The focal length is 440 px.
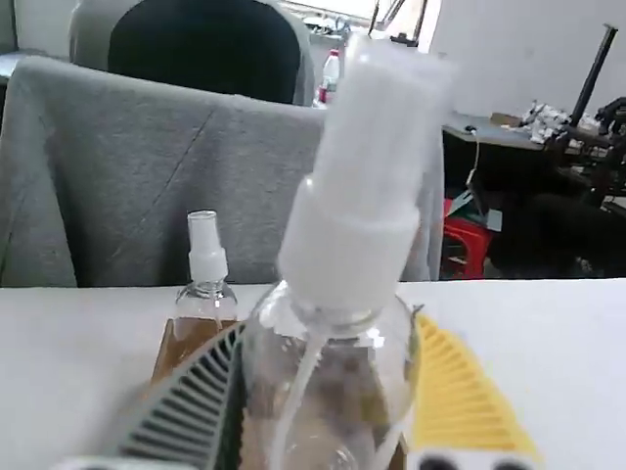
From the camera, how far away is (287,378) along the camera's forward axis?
9.6 cm

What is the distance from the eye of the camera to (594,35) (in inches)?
105.11

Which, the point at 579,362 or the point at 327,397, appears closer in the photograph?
the point at 327,397

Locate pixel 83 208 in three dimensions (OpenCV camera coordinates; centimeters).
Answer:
(-28.0, -3.4, 53.8)

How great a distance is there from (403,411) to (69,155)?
52.2 centimetres

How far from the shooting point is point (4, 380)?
0.351 meters

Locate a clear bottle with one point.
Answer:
(329, 392)

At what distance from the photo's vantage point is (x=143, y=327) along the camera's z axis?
0.437 meters

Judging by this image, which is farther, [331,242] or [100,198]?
[100,198]

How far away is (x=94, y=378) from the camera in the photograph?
0.368 meters

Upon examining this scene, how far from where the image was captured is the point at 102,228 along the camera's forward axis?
1.808ft

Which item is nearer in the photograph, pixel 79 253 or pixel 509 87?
pixel 79 253

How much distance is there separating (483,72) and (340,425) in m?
2.994

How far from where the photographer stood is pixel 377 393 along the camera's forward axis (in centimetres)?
9.5

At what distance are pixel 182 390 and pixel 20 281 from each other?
1.788 feet

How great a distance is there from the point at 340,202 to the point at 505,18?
3026 millimetres

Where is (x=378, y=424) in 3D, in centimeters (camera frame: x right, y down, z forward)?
(1.4, 4.1, 9.7)

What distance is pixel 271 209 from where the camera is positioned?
0.546 m
